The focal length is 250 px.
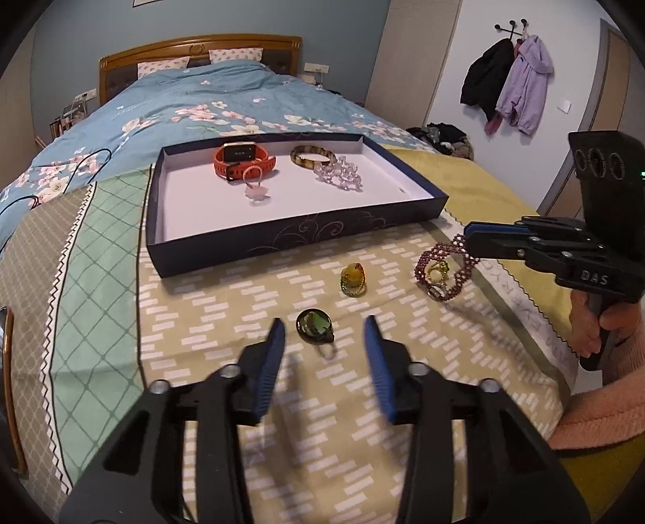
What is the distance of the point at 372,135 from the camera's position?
2.521ft

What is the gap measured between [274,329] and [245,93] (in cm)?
136.5

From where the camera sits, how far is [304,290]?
170 mm

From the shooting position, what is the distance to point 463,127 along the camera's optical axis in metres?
1.457

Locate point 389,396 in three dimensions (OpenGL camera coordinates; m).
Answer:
(0.021, -0.045, -0.070)

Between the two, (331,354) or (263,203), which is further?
(263,203)

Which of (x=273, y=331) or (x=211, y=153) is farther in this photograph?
(x=211, y=153)

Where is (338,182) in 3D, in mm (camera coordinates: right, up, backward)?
(17, 93, -286)

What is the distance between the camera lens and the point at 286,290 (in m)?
0.168

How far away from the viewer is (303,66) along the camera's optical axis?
1814 millimetres

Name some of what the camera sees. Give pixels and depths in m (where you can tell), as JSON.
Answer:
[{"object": "green stone ring", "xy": [314, 325]}, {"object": "cloth", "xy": [226, 306], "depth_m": 0.149}, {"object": "purple beaded bracelet", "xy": [443, 262]}, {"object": "amber ring", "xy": [354, 278]}]

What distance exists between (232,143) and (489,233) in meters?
0.284

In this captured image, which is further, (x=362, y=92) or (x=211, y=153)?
(x=362, y=92)

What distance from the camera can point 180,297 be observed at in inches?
5.72

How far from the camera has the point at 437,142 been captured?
1.458 meters

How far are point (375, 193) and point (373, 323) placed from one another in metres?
0.208

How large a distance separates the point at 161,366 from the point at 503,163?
187.8 centimetres

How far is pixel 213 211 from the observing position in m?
0.210
